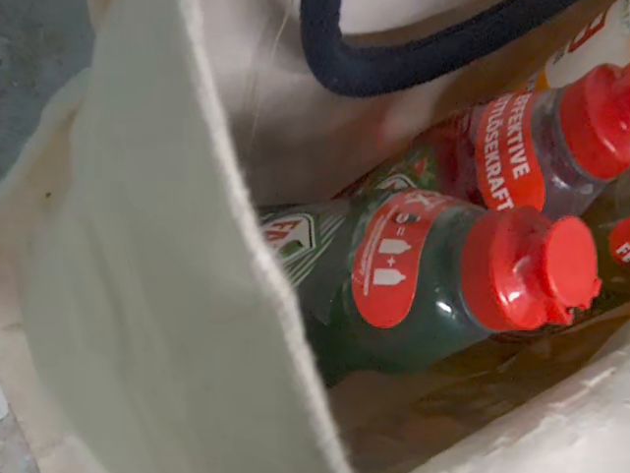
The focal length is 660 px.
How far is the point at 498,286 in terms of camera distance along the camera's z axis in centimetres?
17.0

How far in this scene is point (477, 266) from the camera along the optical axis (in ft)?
0.575

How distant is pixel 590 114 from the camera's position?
20.6 cm

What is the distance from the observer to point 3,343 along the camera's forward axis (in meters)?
0.280

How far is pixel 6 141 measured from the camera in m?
0.322

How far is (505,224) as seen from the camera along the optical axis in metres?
0.175

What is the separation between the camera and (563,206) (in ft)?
0.742

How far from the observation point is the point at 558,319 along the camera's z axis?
0.170m
